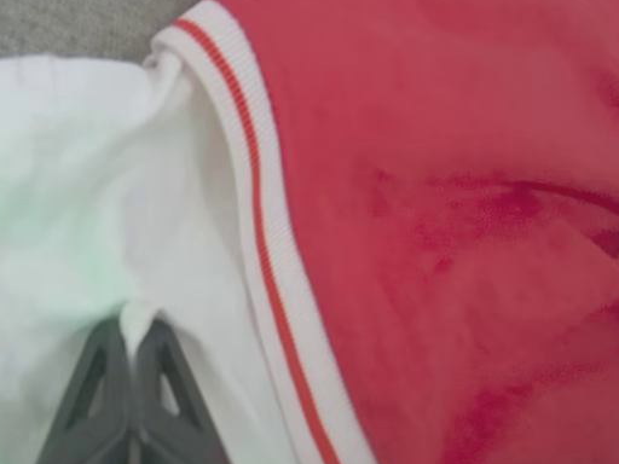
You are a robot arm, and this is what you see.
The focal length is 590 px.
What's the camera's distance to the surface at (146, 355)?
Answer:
3.3 in
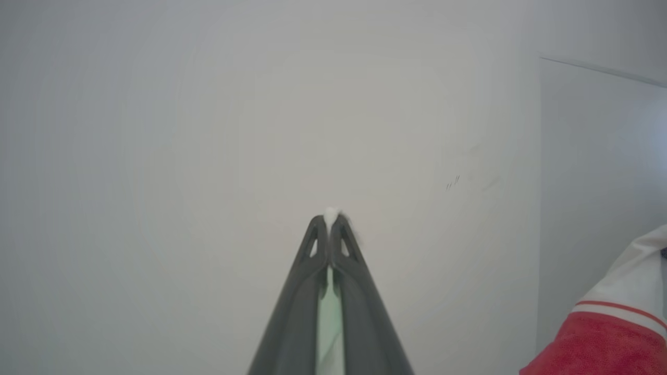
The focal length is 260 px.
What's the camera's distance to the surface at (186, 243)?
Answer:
17.1 in
